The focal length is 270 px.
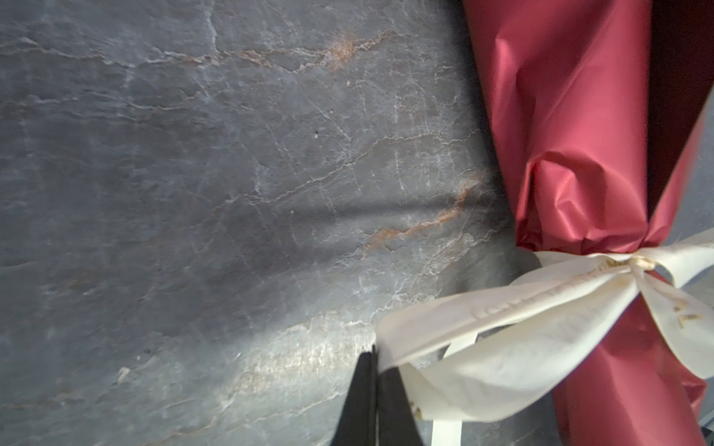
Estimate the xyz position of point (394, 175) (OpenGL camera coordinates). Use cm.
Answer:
(2.4, 2.7, -16.1)

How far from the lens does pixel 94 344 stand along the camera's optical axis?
11.4 centimetres

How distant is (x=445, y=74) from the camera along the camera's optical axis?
0.17 metres

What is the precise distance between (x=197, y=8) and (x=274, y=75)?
0.04 meters

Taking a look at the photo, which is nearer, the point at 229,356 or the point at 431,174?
the point at 229,356

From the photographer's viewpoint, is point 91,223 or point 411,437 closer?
point 411,437

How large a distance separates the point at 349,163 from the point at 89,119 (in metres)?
0.11

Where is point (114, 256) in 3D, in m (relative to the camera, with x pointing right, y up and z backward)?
(-0.099, -0.013, -0.115)

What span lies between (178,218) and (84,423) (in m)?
0.08

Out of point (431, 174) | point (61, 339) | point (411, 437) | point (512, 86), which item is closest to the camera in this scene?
point (411, 437)

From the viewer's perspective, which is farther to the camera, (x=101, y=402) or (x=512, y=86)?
(x=512, y=86)

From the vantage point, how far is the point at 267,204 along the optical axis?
0.14 m

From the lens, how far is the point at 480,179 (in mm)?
186

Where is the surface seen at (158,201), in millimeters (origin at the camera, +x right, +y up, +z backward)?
(-85, 9, -119)

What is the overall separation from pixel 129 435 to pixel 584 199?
230mm

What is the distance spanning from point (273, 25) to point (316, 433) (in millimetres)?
200

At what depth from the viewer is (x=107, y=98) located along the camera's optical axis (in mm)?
112

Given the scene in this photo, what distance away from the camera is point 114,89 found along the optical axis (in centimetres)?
11.2

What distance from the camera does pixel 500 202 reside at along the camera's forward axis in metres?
0.19

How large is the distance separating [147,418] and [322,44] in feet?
0.60

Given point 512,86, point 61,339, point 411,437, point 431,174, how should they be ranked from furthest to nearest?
point 431,174, point 512,86, point 61,339, point 411,437

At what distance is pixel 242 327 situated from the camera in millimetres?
134

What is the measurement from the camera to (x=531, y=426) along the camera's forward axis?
0.708 feet
